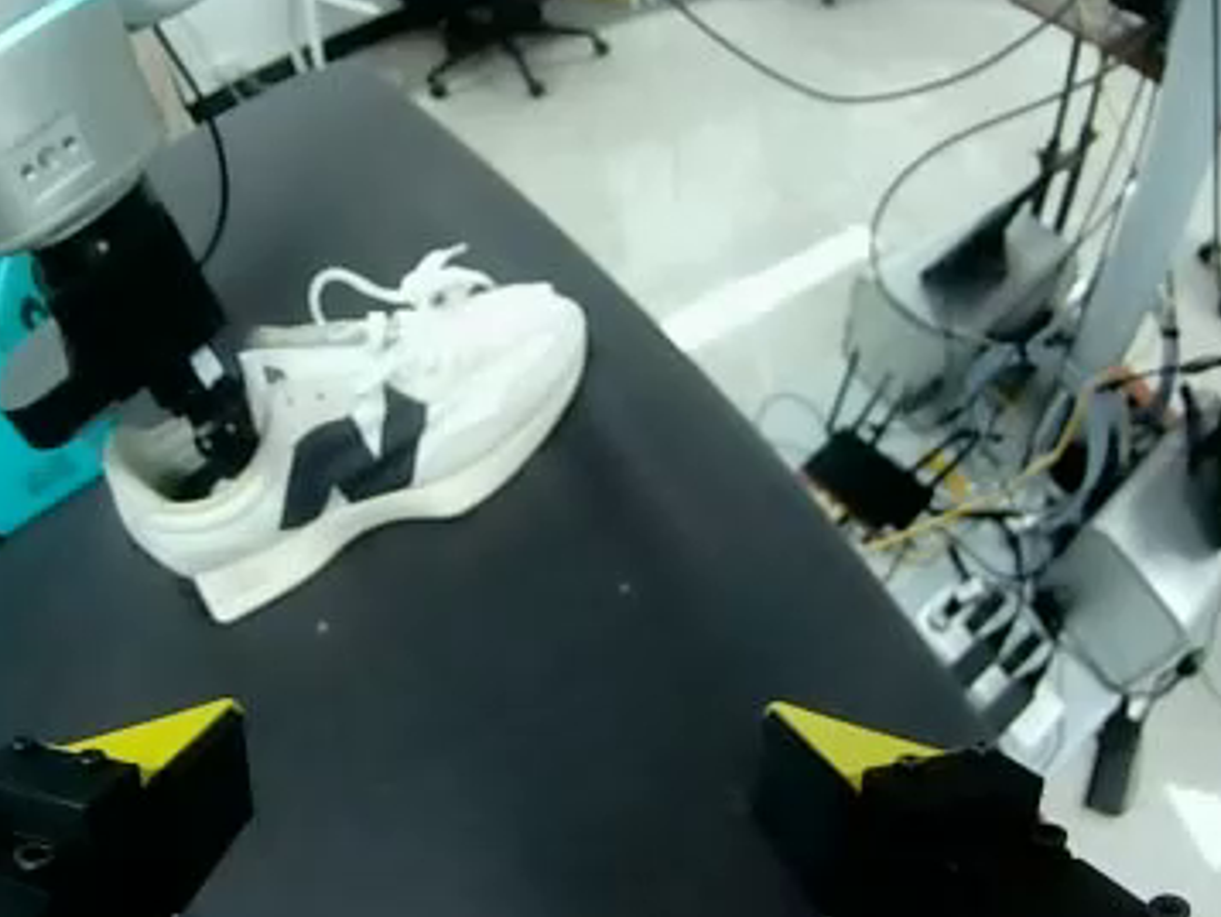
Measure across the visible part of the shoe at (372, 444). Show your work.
Real span: about 13.0 cm
Opposite edges: (285, 331), (429, 518)
Apparent span = sqrt((429 - 285)^2 + (518 - 331)^2) = 236 px
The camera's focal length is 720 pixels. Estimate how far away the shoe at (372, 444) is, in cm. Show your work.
Distance = focal length * real span / apparent span = 720 * 13.0 / 236 = 39.7 cm
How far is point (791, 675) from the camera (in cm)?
31.3
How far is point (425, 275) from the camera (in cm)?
41.5
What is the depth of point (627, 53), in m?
2.433
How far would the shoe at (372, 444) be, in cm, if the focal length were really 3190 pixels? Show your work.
Distance = focal length * real span / apparent span = 3190 * 13.0 / 236 = 175.7 cm
